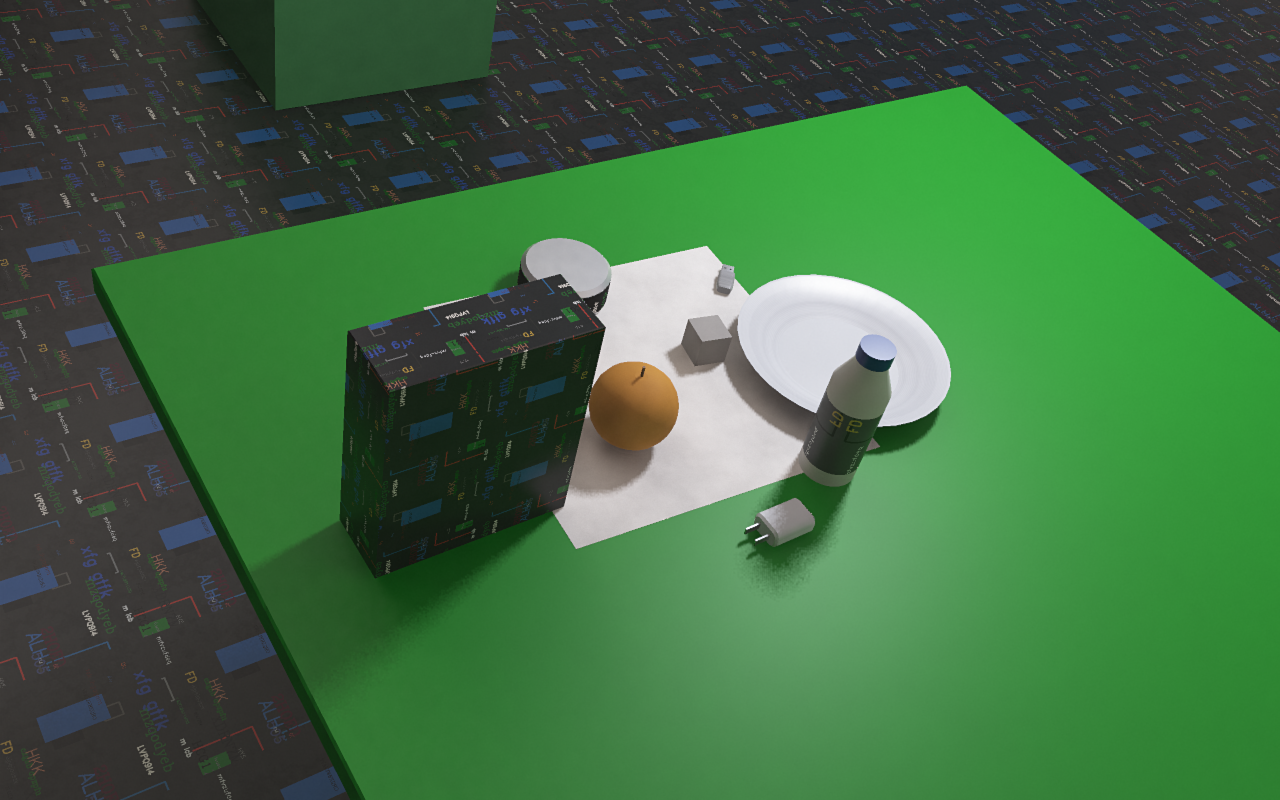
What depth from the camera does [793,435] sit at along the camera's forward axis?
1.104 meters

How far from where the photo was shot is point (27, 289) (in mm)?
2231

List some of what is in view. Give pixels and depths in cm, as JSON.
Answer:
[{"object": "plate", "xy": [829, 331], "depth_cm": 121.1}, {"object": "bottle", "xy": [849, 413], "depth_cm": 101.0}]

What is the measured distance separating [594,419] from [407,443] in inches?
9.15

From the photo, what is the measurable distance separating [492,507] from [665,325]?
313 millimetres

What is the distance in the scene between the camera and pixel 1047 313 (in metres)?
1.309

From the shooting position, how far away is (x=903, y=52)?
11.609 feet

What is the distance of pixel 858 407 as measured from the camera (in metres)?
1.003

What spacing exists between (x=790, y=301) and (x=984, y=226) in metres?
0.319

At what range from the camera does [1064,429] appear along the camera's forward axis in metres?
1.182

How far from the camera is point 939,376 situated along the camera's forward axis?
3.840 feet

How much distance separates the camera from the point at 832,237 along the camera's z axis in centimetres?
133.1

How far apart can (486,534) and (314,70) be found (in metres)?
2.050

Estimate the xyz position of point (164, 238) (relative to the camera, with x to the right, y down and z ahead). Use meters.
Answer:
(-0.909, -0.309, 2.396)

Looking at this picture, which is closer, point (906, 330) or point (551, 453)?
point (551, 453)

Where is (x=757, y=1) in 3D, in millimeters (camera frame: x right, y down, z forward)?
(336, -1141, 3587)

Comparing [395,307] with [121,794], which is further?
[121,794]

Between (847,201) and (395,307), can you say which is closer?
(395,307)
